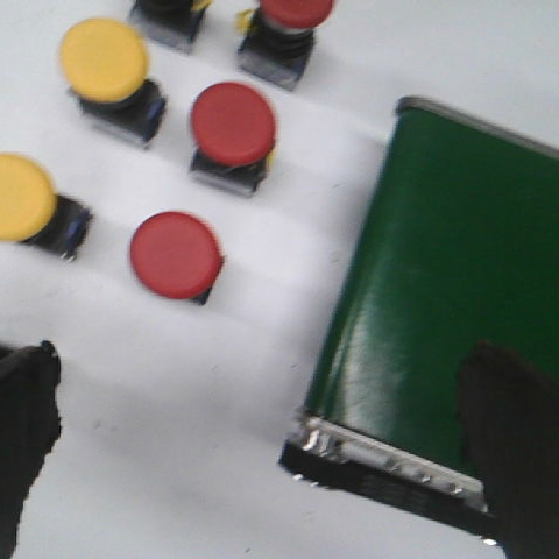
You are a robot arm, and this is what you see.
To tap the yellow button @ (x=104, y=57) on the edge farthest from the gripper, which edge should the gripper aim for, left or right as seen by the camera?
A) left
B) right
A
In the camera image, with column numbers increasing leftward, does the yellow button @ (x=104, y=57) have a larger or smaller column number than the gripper?
A) smaller
B) larger
B
